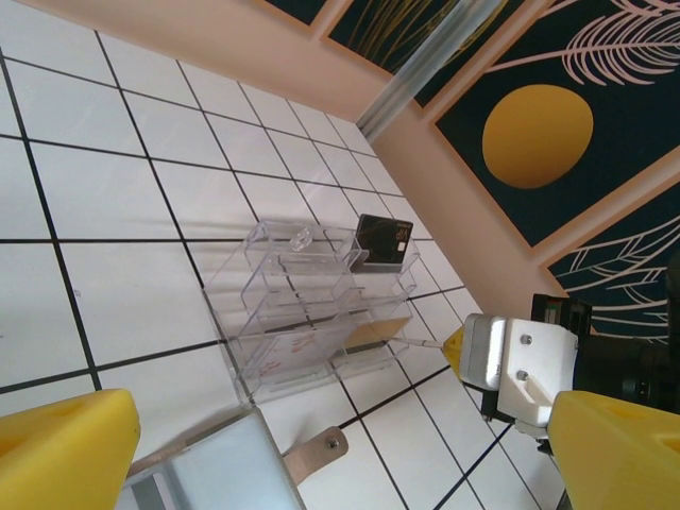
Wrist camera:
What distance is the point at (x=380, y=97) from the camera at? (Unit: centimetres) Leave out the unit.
86.0

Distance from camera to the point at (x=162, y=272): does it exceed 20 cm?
yep

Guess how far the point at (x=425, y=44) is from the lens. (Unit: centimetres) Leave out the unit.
79.7

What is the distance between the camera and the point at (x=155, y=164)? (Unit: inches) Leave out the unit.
16.0

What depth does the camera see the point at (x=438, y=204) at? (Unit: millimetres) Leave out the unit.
820

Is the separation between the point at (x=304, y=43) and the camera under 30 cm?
nope

